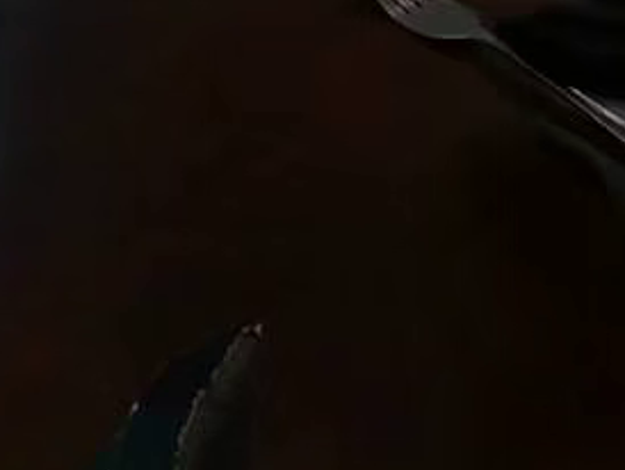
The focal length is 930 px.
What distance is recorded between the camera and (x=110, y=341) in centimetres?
21.7

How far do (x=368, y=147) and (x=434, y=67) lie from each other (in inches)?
1.65

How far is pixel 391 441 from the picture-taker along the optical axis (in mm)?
203

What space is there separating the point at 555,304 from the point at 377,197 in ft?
0.182

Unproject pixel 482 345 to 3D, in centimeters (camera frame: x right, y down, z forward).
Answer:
(4.1, 2.6, 22.1)

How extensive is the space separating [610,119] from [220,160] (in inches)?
4.39

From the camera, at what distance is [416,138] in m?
0.266

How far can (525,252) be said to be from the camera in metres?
0.240

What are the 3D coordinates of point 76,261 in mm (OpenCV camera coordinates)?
(-56, 6, 232)

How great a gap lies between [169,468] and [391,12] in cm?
24.4

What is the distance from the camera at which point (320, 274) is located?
23.3 centimetres

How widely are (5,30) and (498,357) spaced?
6.99 inches

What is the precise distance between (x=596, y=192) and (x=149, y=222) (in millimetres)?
121

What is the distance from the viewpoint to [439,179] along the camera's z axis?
0.257 metres

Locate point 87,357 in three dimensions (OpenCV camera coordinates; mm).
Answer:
(-50, 27, 214)

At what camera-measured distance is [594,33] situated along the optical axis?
0.756 ft

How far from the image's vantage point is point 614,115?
0.872ft

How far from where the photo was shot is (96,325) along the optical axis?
220 millimetres
